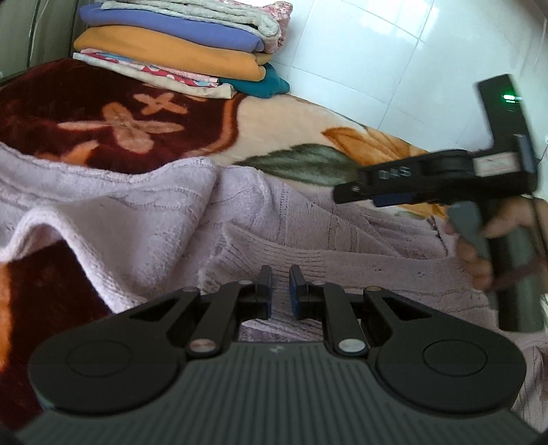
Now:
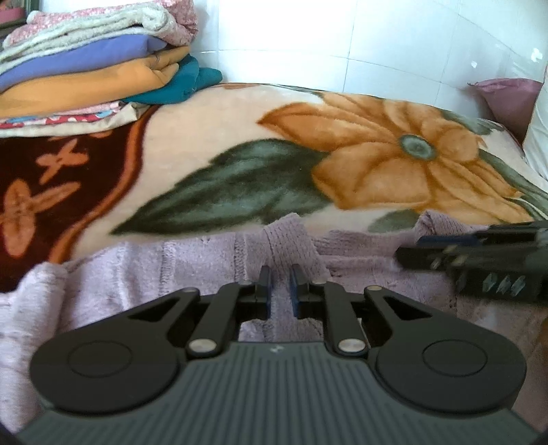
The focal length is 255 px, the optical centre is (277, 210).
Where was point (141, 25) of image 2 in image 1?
[256, 27]
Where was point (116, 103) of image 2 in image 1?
[215, 79]
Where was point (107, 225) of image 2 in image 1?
[226, 159]
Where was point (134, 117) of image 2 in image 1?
[229, 96]
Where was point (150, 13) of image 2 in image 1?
[267, 21]
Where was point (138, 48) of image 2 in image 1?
[249, 44]
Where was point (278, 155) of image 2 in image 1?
[337, 159]
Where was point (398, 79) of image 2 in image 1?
[423, 132]
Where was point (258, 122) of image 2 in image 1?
[322, 133]
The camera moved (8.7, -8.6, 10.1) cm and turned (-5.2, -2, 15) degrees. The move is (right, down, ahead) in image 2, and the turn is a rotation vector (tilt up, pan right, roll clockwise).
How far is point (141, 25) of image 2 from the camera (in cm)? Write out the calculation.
Match in image 1: (256, 27)
Lens distortion: too large to triangulate
Estimated depth ≈ 28.1 cm
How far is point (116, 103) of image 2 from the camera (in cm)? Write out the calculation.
Match in image 1: (215, 79)
Lens distortion: too large to triangulate
Estimated depth ≈ 32.8 cm
